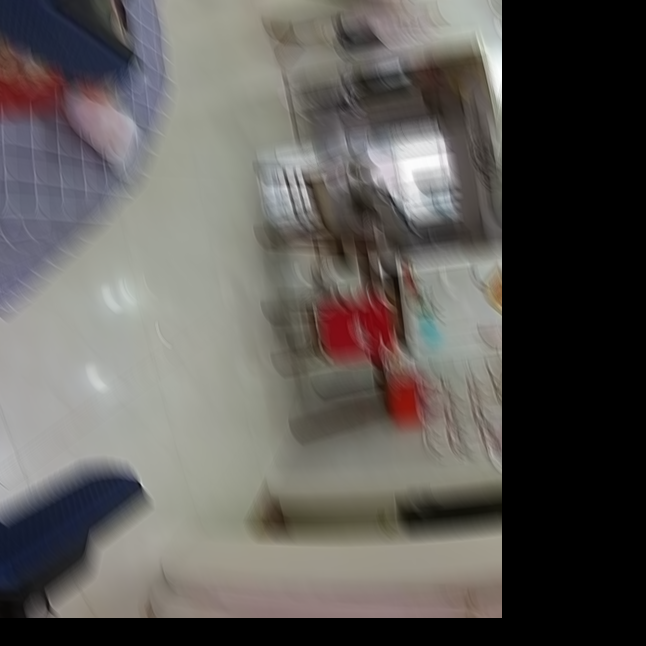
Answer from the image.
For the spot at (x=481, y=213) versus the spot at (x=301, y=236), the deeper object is the spot at (x=481, y=213).
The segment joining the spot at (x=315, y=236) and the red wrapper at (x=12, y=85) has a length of 2.8 m.
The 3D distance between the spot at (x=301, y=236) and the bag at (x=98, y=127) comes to 2.7 m.
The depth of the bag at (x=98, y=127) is 0.4 m.
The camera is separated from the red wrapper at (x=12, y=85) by 0.3 m.
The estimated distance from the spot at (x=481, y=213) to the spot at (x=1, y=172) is 5.3 m.
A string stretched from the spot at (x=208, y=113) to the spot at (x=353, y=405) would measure 2.3 m.
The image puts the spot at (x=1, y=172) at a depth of 0.3 m.
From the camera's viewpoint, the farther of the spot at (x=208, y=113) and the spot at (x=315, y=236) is the spot at (x=315, y=236).
